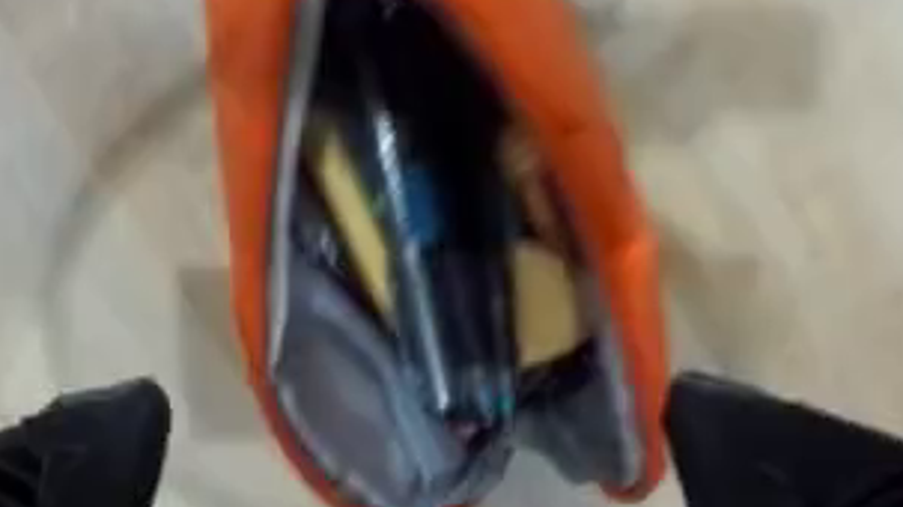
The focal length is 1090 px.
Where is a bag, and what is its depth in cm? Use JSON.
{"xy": [445, 293], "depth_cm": 30.9}
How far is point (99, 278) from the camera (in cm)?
35.3
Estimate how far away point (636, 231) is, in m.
0.26
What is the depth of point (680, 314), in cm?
36.4
